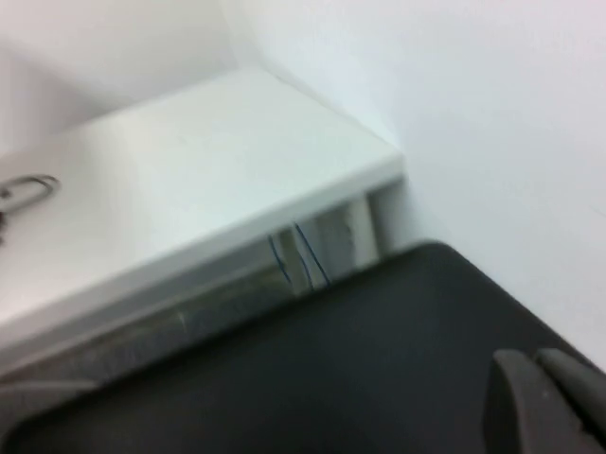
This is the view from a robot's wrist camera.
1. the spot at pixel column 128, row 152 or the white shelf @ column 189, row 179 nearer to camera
The closer one is the white shelf @ column 189, row 179.
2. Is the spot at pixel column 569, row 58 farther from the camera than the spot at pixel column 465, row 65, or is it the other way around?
Looks like the spot at pixel column 465, row 65.
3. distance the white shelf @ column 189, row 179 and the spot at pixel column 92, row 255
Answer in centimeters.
My estimate is 20.3 cm.
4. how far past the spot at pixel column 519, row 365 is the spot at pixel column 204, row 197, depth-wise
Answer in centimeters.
Roughly 75.1 cm.
